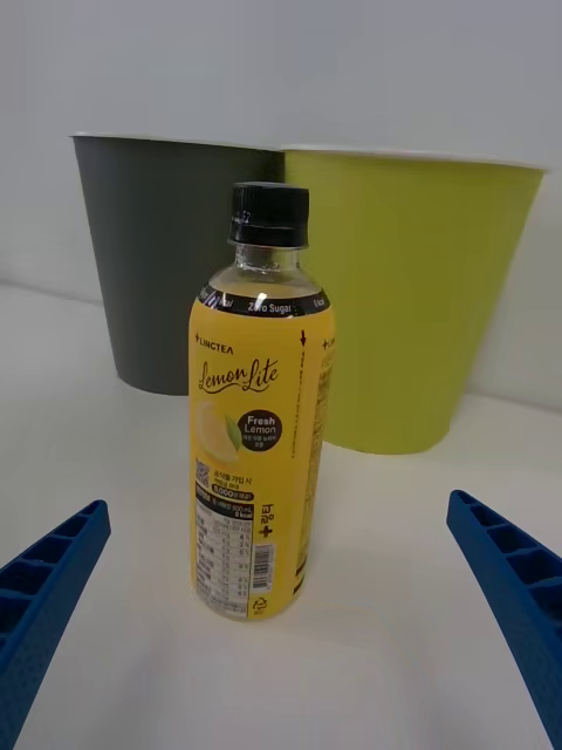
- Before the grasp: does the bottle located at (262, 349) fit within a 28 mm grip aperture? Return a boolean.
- false
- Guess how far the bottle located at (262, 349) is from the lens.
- 171 mm
